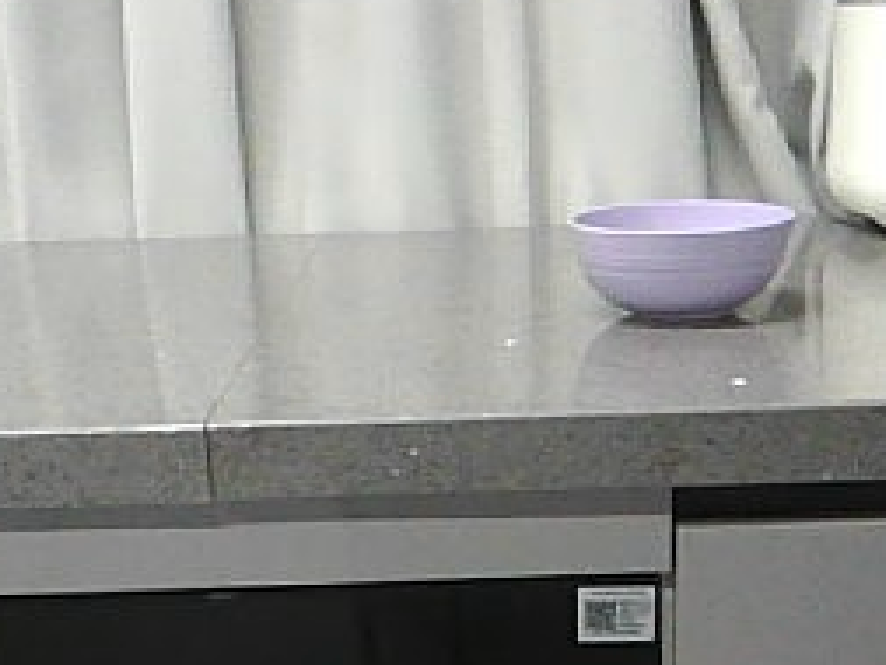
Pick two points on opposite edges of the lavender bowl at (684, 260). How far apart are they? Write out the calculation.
Physical size ≈ 11.2 cm
Endpoints: (583, 260), (779, 260)
Size in the image = 779 − 583 = 196 px
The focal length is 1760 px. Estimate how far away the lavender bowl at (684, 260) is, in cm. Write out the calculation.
Distance from the camera = focal length × physical size / size in the image = 1760 × 11.2 / 196 = 100.6 cm
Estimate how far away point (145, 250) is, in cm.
139.0
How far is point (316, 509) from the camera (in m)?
0.870
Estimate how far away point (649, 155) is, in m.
1.435
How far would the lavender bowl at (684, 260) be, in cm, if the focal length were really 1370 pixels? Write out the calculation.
Distance from the camera = focal length × physical size / size in the image = 1370 × 11.2 / 196 = 78.3 cm
